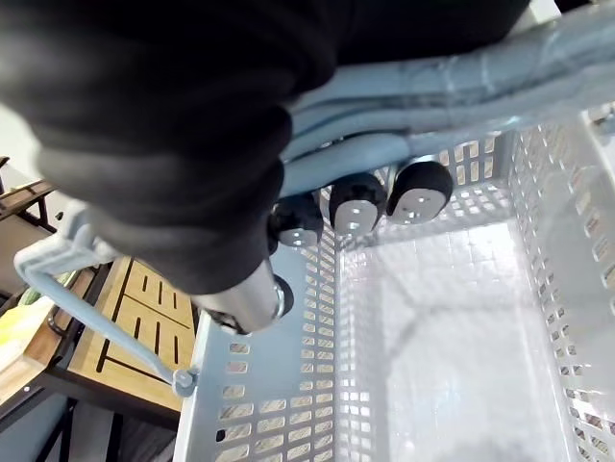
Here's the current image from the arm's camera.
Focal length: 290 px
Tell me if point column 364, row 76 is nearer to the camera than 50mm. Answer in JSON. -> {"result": false}
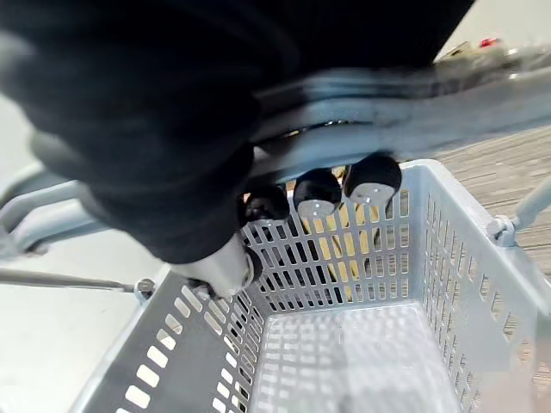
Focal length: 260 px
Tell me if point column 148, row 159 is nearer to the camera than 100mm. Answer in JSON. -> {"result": true}
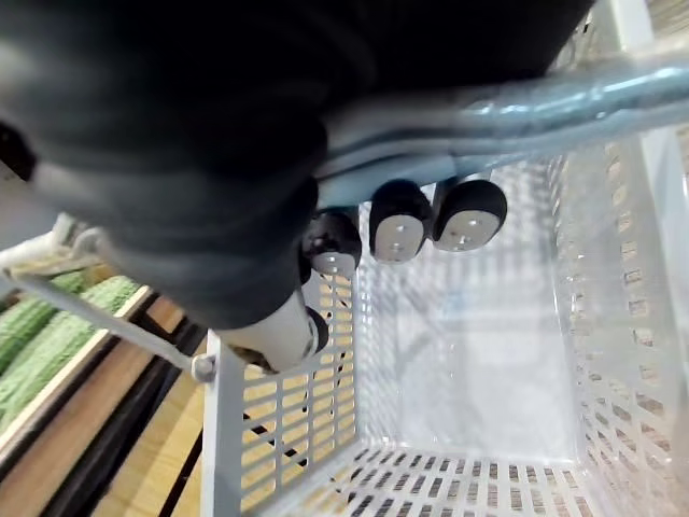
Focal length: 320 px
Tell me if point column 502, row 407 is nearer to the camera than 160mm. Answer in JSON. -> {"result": false}
